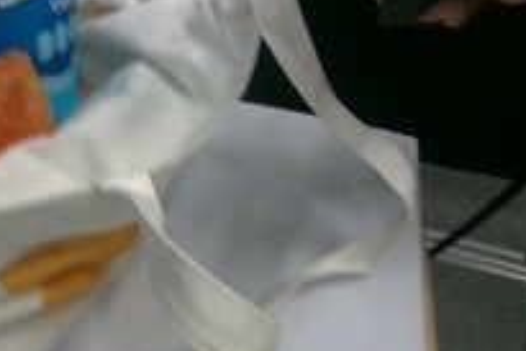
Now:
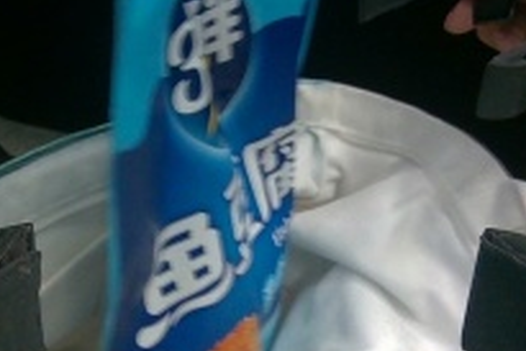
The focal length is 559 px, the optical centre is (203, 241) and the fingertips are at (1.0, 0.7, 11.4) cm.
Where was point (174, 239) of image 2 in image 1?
out of view
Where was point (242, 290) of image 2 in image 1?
[7, 22]
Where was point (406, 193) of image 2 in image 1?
[192, 0]
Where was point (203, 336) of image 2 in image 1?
out of view
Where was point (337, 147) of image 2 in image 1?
out of view
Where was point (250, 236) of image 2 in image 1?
out of view
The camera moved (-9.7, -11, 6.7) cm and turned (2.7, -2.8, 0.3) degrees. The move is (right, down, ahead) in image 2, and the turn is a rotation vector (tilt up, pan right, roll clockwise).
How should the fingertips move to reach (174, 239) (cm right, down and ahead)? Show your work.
In image 1: out of view, so can't triangulate
Estimated depth ≈ 17.5 cm
Right of the camera = (x − centre x) × depth ÷ focal length = (174 − 203) × 17.5 ÷ 559 = -0.9 cm
Down from the camera = (y − centre y) × depth ÷ focal length = (239 − 241) × 17.5 ÷ 559 = -0.1 cm
Offset = (right, down, depth) − fingertips = (-0.9, -0.1, 17.5) − (1.0, 0.7, 11.4) = (-1.9, -0.8, 6.1) cm
Is that point where the fingertips would close? no
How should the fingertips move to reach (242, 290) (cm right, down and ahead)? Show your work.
In image 1: (7, 22)
Lens distortion: small
Corrected for the turn = (7, 22) rotated by (-2.7, 2.8, -0.3) degrees = (39, 56)
Parallax in y = 56 − 290 = -234 px
Pixels from centre = 56 − 241 = -185 px
Depth = (focal length × move down − pixels from centre × move ahead) ÷ parallax = (559 × (-11) − (-185) × 6.7) ÷ (-234) = (-6149 − (-1239.5)) ÷ (-234) = -4909.5 ÷ (-234) = 21.0 cm
Right of the camera = (x − centre x) × depth ÷ focal length = (242 − 203) × 21.0 ÷ 559 = 1.5 cm
Down from the camera = (y − centre y) × depth ÷ focal length = (290 − 241) × 21.0 ÷ 559 = 1.8 cm
Offset = (right, down, depth) − fingertips = (1.5, 1.8, 21.0) − (1.0, 0.7, 11.4) = (0.5, 1.1, 9.6) cm
Is that point where the fingertips would close? no
